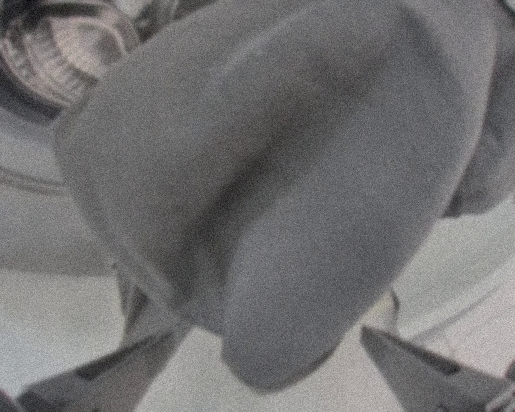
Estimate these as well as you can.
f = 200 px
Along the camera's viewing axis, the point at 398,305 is 1783 mm out.
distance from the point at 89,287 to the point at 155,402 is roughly 266 mm
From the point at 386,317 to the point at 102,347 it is 2080 mm.
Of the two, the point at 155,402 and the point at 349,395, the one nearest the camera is the point at 155,402.
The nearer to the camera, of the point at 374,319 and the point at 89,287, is the point at 89,287.
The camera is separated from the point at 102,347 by 253 mm.
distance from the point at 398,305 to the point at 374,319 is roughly 976 mm
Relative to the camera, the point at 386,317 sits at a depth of 1449 mm.
